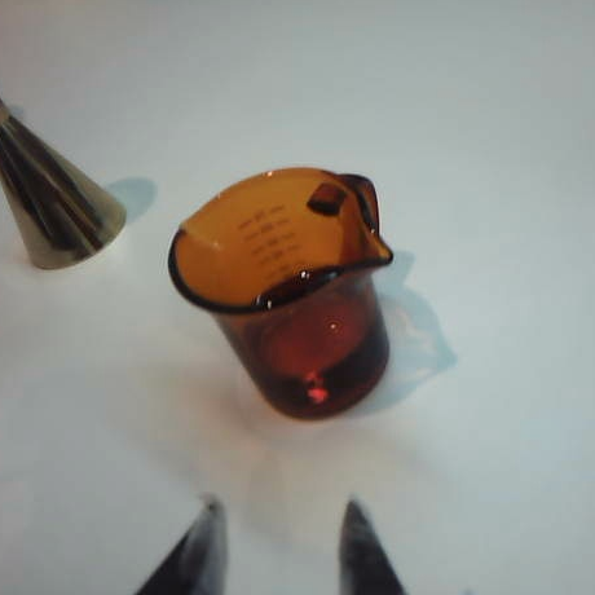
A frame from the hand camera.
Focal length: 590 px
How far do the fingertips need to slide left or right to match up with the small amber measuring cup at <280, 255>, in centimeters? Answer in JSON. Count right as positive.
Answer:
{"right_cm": -1.5}
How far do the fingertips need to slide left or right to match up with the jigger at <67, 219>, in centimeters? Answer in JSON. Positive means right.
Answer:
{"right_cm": -12.5}
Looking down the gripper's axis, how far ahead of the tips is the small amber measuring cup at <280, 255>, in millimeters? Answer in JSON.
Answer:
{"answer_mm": 116}
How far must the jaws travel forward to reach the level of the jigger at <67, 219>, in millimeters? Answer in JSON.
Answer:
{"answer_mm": 190}
